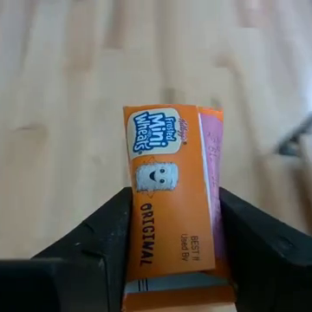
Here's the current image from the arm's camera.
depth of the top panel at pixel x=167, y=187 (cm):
9
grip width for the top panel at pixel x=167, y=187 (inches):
1
